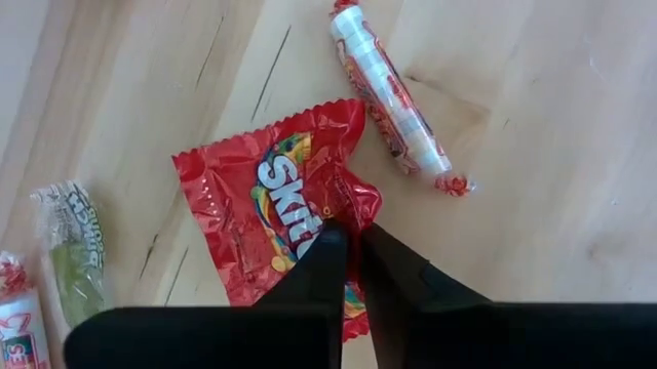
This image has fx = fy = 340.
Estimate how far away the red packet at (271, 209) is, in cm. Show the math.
Actual span ≈ 5.2 cm
Edge pixels: (204, 233), (358, 179)
Apparent span = √((358 − 204)² + (233 − 179)²) = 163 px
Depth = focal length × actual span / apparent span = 340 × 5.2 / 163 = 10.8 cm
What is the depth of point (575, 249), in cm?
11.7
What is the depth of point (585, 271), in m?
0.12
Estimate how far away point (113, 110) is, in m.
0.12
